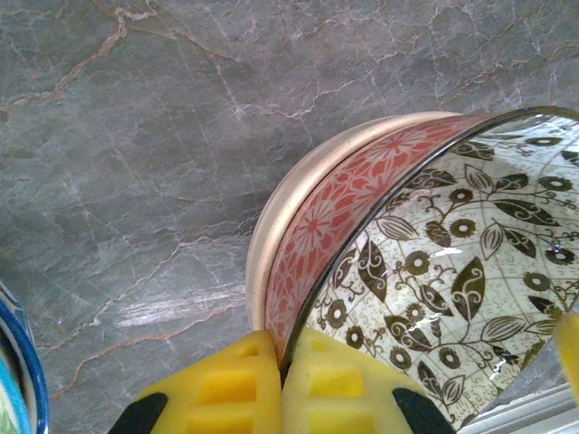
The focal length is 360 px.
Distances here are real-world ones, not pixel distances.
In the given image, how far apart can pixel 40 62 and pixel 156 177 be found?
0.184ft

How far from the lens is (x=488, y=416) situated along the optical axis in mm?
229

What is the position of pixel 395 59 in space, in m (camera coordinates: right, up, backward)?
(0.051, 0.073, -0.162)

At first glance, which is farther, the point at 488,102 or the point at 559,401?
the point at 559,401

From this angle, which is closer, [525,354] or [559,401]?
[525,354]

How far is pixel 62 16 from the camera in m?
0.125

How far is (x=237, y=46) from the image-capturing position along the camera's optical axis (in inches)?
5.62

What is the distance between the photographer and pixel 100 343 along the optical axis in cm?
15.4

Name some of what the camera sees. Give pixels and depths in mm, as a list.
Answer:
- bowl (434, 271): 148 mm

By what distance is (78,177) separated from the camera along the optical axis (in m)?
0.137

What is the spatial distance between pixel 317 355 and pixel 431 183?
0.082m

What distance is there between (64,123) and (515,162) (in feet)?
0.516

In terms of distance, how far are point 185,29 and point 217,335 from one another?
13.3cm

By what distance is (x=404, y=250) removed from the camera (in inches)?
5.74

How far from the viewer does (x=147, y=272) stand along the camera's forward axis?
0.501 ft

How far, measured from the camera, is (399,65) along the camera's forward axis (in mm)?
163

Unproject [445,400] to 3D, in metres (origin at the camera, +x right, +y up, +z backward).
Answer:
(0.061, -0.070, -0.135)
